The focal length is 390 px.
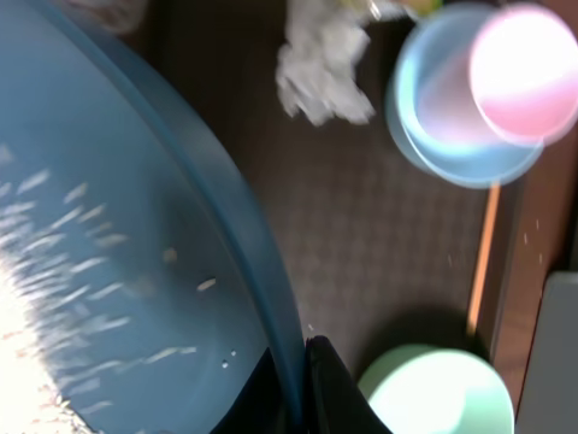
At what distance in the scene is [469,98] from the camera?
0.216 meters

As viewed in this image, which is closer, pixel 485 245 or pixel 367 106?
pixel 367 106

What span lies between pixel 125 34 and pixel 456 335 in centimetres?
33.5

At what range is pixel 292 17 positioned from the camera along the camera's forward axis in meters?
0.283

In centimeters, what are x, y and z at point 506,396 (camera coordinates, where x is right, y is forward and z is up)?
(15.8, 27.9, -13.0)

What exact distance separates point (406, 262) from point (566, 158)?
17.1cm

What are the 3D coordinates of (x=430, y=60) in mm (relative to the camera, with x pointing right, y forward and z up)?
(93, 254, 102)

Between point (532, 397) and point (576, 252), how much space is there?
4.99 inches

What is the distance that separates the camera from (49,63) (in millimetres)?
95

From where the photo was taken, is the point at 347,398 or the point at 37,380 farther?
the point at 37,380

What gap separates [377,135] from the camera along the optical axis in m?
0.298

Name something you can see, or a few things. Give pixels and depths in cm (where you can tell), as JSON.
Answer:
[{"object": "crumpled tissue", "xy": [317, 72], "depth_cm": 27.2}, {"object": "dark-blue plate", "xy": [89, 242]}]

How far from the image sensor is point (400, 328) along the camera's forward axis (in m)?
0.306

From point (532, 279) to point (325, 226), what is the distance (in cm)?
18.9

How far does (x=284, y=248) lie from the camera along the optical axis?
28.9 centimetres

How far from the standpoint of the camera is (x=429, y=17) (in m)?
0.276

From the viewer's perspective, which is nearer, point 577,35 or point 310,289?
point 310,289

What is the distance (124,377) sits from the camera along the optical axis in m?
0.117
